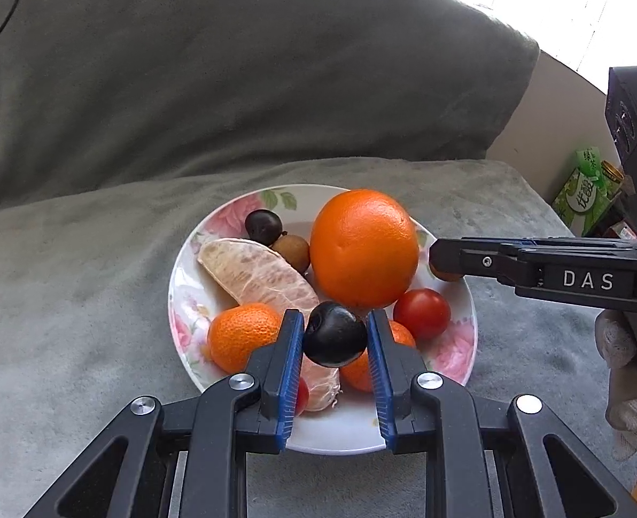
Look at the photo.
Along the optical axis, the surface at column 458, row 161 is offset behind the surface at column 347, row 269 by 0.206 m.
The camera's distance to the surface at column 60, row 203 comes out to 0.208 m.
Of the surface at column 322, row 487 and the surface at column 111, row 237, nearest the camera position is the surface at column 322, row 487.
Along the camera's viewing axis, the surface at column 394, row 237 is 0.172 m out.
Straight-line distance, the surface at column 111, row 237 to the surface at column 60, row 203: 0.071 m.
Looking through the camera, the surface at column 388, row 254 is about 0.170 m away.
